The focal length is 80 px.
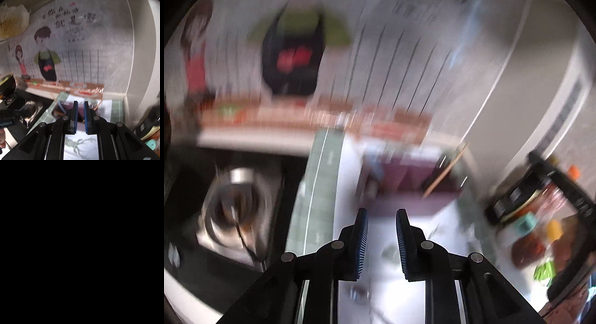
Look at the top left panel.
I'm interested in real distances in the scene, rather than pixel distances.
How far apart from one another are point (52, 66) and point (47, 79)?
0.444ft

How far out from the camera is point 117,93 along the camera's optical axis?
0.426 meters

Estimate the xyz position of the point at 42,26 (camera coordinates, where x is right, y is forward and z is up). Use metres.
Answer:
(-0.243, 0.356, 0.356)

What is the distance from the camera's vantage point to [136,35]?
21.2 cm

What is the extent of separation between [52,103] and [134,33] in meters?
0.619

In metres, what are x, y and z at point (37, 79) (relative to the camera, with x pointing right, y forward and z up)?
(-0.393, 0.617, 0.011)

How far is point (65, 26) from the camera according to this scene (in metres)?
0.331

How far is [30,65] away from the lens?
22.33 inches

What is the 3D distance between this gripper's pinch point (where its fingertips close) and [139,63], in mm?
285

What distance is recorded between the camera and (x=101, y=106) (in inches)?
16.55

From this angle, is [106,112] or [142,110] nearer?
[142,110]

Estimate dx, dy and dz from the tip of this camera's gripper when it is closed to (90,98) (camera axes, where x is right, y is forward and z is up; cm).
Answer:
(6.7, 36.4, -8.3)

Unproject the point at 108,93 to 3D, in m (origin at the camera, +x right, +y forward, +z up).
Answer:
(0.181, 0.445, -0.082)

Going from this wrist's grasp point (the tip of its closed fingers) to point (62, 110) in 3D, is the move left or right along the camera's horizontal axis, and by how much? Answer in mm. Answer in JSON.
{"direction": "left", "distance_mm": 83}

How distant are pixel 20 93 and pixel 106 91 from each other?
83.3 cm

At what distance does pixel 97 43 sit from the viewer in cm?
33.4

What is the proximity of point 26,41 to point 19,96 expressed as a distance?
536 millimetres

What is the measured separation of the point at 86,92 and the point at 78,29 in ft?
1.253

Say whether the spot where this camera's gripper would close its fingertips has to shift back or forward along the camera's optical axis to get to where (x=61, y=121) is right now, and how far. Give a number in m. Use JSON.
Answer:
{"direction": "back", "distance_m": 0.060}

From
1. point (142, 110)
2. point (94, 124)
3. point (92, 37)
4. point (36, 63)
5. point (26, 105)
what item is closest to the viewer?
point (94, 124)

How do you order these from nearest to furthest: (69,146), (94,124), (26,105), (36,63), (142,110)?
(94,124) < (142,110) < (69,146) < (26,105) < (36,63)

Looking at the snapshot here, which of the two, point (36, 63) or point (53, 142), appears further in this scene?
point (36, 63)

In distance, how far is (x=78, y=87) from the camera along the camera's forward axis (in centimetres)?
50.4

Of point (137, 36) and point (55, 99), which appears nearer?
point (137, 36)

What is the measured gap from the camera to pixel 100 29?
0.959 ft

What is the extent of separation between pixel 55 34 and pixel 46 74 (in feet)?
1.021

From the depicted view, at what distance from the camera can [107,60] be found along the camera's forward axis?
1.175 feet
